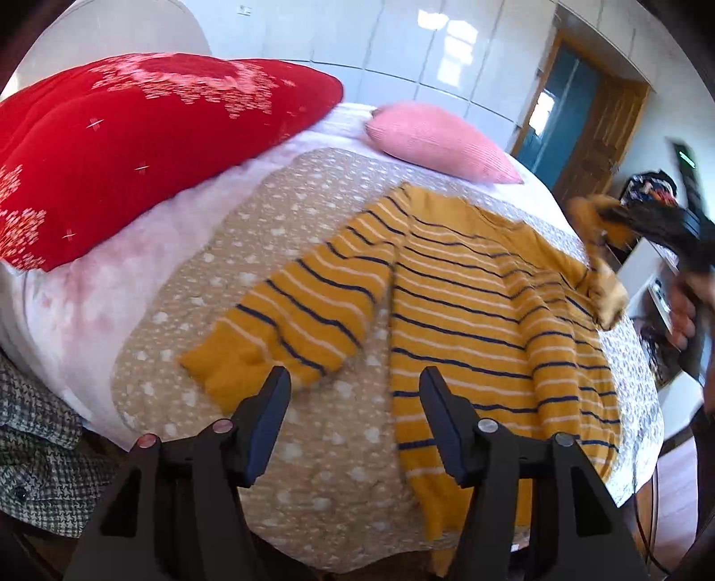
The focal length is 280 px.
How much distance separates the camera from the point at column 544, row 109 (cm)? Answer: 203.4 centimetres
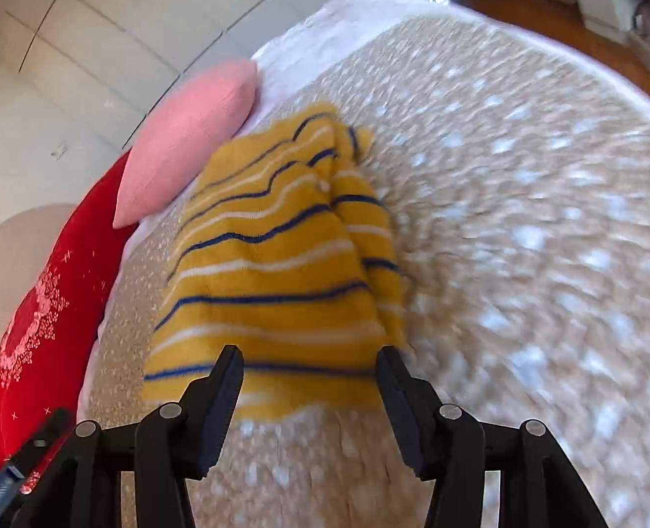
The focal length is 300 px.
How much distance separates the camera from the point at column 449, row 169 (cm)? Answer: 17.7 centimetres
